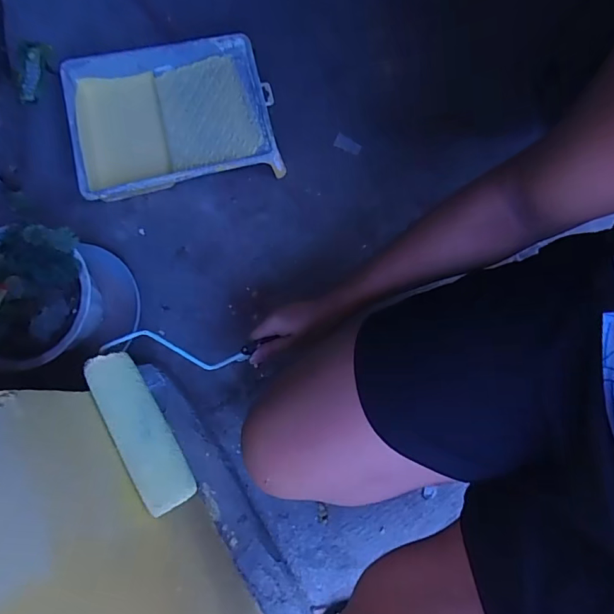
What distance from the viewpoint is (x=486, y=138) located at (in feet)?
2.655

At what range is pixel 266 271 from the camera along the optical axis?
2.590 feet

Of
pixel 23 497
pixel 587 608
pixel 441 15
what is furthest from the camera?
pixel 441 15

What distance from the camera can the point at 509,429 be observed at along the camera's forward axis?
429mm

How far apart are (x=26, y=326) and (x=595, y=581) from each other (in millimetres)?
688

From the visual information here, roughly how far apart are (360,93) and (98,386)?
0.652 metres

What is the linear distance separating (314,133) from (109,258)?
409 millimetres

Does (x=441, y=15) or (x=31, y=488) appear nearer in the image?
(x=31, y=488)

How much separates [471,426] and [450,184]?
0.497m

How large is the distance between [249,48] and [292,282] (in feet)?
1.353

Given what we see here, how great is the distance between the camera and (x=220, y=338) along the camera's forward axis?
777mm

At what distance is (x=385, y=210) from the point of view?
814mm

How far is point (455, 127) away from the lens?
830 millimetres

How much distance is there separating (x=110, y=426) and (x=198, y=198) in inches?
17.03

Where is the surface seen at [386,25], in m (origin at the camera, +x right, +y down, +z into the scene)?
(0.176, -0.620, 1.023)

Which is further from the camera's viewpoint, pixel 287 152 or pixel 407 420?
pixel 287 152

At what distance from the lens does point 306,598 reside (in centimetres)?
75.0

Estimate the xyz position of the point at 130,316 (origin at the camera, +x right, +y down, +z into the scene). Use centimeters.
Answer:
(-28.9, 1.5, 76.4)

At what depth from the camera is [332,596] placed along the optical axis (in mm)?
747

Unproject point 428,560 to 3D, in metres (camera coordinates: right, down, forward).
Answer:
(0.124, 0.259, 0.484)

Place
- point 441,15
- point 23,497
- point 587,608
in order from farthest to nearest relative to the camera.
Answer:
point 441,15 → point 587,608 → point 23,497

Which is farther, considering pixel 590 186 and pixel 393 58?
pixel 393 58

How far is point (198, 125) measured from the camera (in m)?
0.797
